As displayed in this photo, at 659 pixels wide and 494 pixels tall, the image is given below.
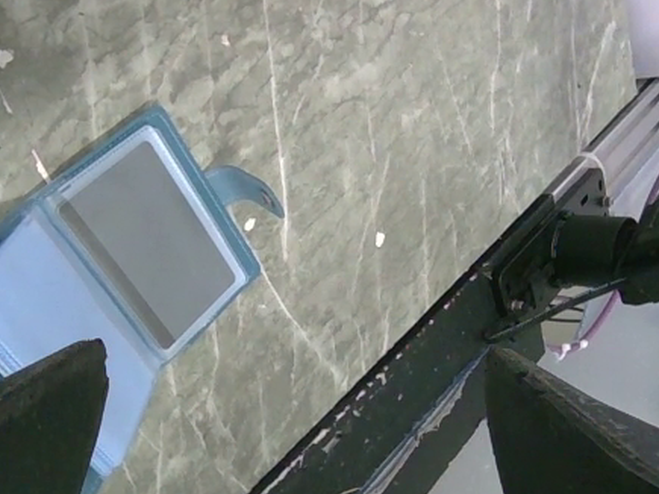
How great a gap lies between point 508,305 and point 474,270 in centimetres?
4.8

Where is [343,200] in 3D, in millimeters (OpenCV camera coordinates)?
(8, -28, 405)

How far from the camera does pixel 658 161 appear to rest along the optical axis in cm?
75.3

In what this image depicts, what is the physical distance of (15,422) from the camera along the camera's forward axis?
102 millimetres

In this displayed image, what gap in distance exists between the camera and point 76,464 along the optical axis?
0.129 meters

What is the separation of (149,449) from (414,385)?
0.687 feet

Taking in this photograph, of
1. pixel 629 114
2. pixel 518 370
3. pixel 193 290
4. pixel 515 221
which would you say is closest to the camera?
pixel 518 370

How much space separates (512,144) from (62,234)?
0.379 metres

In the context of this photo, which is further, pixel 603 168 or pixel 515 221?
pixel 603 168

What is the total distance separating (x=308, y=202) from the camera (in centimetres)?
38.5

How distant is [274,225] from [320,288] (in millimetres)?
53

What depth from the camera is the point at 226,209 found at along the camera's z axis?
34.3cm

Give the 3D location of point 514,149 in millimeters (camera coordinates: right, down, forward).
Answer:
(150, -79, 537)

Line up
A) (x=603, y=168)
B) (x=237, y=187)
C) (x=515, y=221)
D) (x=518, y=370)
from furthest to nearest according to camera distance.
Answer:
(x=603, y=168)
(x=515, y=221)
(x=237, y=187)
(x=518, y=370)

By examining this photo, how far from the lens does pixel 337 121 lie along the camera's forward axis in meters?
0.396

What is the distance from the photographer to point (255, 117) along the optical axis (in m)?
0.354

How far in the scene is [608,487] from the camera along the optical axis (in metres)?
0.084

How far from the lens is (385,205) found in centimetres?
43.2

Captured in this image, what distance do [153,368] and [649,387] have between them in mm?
693

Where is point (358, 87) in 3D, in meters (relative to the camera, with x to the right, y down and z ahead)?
(0.017, -0.097, 0.407)

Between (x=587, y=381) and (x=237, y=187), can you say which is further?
(x=587, y=381)

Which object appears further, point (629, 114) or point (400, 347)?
point (629, 114)

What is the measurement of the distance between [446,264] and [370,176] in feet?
0.345
